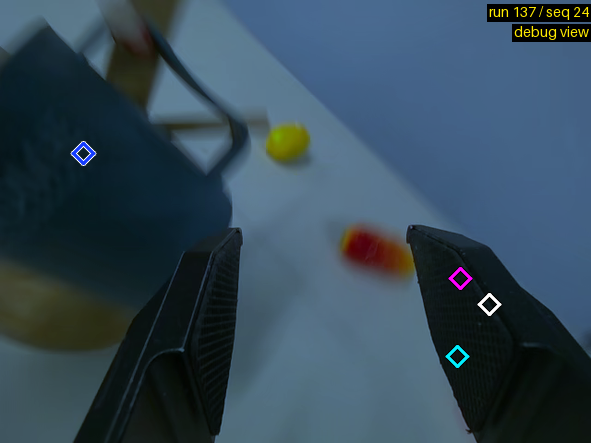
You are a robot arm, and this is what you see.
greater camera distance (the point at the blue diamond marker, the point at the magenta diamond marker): The point at the blue diamond marker
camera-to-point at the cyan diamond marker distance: 7.4 cm
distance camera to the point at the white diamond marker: 6.4 cm
